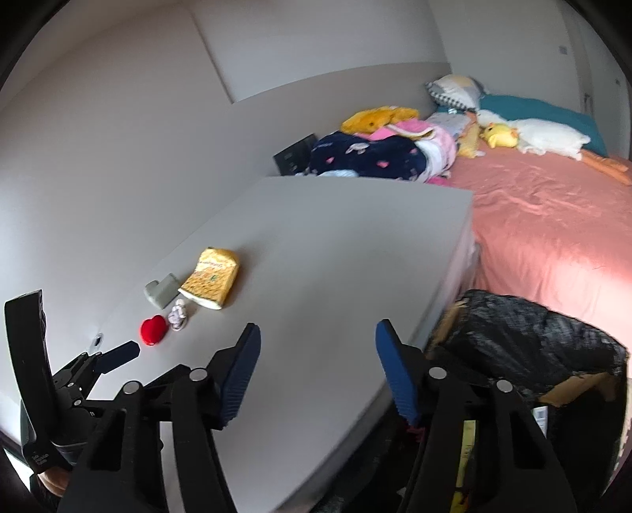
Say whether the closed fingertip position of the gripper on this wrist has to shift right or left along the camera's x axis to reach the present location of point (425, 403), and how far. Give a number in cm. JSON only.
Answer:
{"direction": "right", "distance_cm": 3.4}

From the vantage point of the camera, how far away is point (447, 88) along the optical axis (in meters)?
1.115

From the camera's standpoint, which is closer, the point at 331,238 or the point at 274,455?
the point at 274,455

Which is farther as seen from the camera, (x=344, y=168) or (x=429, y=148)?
(x=429, y=148)

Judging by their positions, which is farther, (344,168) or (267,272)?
(344,168)

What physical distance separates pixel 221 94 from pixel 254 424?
0.616 m

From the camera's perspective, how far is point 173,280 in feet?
1.064

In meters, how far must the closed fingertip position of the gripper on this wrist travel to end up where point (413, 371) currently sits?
0.062

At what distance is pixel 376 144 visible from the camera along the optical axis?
0.507m

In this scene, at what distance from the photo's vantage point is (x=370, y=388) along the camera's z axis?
16.2cm

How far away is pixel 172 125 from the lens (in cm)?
37.8

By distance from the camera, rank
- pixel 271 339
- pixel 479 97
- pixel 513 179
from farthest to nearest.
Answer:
1. pixel 479 97
2. pixel 513 179
3. pixel 271 339

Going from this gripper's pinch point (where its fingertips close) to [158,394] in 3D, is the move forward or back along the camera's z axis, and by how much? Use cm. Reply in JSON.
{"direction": "back", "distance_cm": 6.2}

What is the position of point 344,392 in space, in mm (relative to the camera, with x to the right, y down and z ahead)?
(20, 96, 166)

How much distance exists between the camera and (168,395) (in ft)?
0.219

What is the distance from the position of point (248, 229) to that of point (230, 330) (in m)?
0.205

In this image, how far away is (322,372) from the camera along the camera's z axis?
0.184 m

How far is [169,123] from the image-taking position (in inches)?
14.59

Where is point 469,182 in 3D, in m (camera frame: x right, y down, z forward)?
(0.566, -0.315, 0.741)

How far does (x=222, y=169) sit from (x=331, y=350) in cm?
48.5

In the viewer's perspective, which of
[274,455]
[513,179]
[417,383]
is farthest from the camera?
[513,179]

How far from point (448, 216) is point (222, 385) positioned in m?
0.292

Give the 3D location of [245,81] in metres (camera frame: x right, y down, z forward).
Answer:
(-0.180, -0.462, 0.453)

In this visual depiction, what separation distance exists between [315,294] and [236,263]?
4.62 inches

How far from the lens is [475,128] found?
3.319 ft

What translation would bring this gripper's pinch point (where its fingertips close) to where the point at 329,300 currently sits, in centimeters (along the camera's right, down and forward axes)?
(1.0, -0.3, 10.7)

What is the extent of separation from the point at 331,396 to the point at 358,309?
0.084 meters
